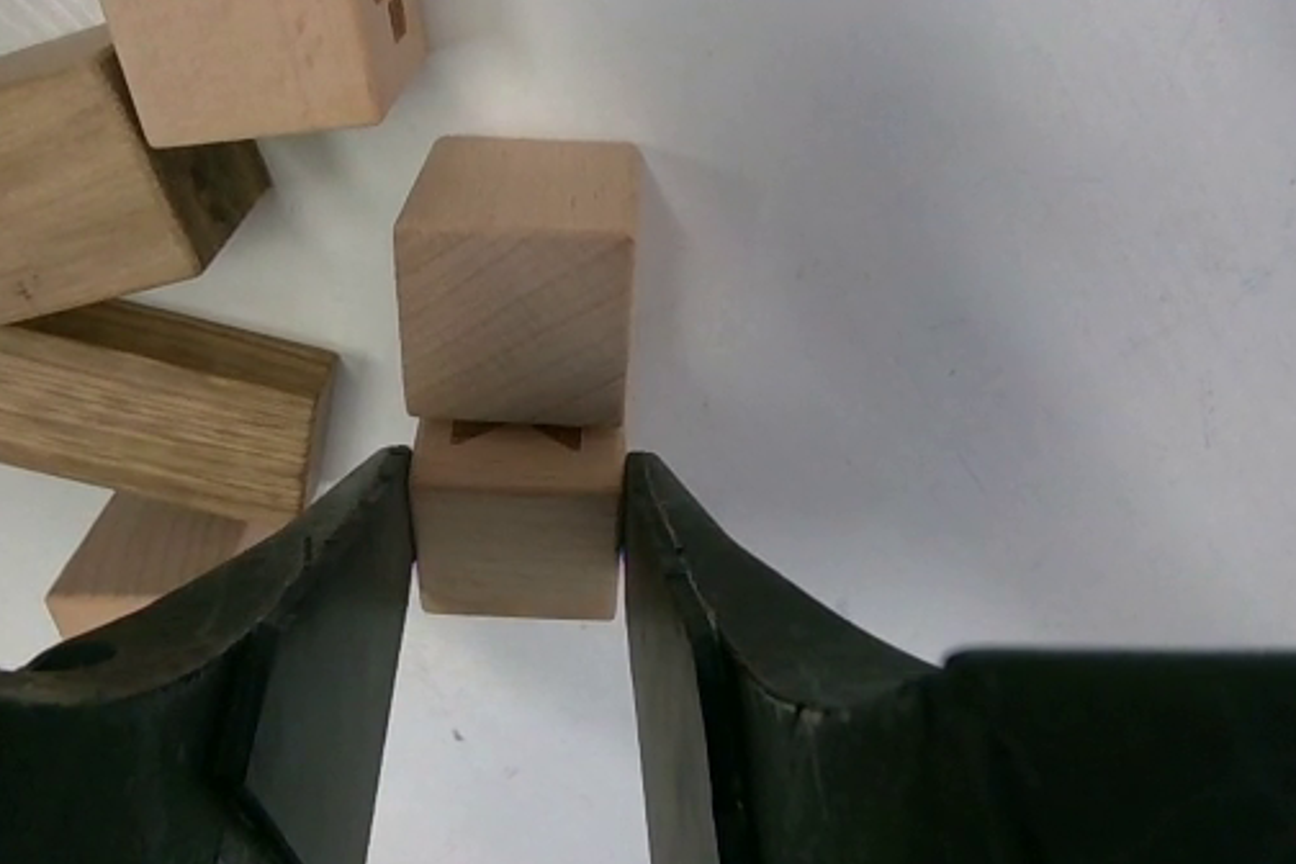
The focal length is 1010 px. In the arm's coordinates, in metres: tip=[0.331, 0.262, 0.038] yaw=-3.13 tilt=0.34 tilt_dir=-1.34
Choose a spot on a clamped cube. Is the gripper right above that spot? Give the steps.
Clamped cube: at (513, 536)
Where the gripper would land: (516, 472)
Gap right in the picture ~ 0.001 m
Gap up in the picture ~ -0.006 m
Picture right, in the arm's axes = (cos(yaw), sin(yaw)) = (cos(-3.13), sin(-3.13)) = (-1.000, -0.012)
Picture up, in the arm's axes = (-sin(yaw), cos(yaw)) = (0.012, -1.000)
Move = gap right * picture right + gap up * picture up = 0.001 * (-1.000, -0.012) + (-0.006) * (0.012, -1.000) = (-0.001, 0.006) m
New position = tip + move = (0.331, 0.262) + (-0.001, 0.006) = (0.330, 0.268) m
Distance to move = sqrt((-0.001)**2 + 0.006**2) = 0.006 m
Lined up (within 0.02 m)? 0.006 < 0.02, so yes
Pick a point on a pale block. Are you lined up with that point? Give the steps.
Pale block: at (153, 554)
Where the gripper would land: (516, 472)
Gap right in the picture ~ -0.063 m
Gap up in the picture ~ -0.026 m
Picture right, in the arm's axes = (cos(yaw), sin(yaw)) = (cos(-3.13), sin(-3.13)) = (-1.000, -0.012)
Picture up, in the arm's axes = (-sin(yaw), cos(yaw)) = (0.012, -1.000)
Move = gap right * picture right + gap up * picture up = -0.063 * (-1.000, -0.012) + (-0.026) * (0.012, -1.000) = (0.063, 0.027) m
New position = tip + move = (0.331, 0.262) + (0.063, 0.027) = (0.394, 0.289) m
Distance to move = sqrt(0.063**2 + 0.027**2) = 0.069 m
Lined up (within 0.02 m)? 0.069 >= 0.02, so no
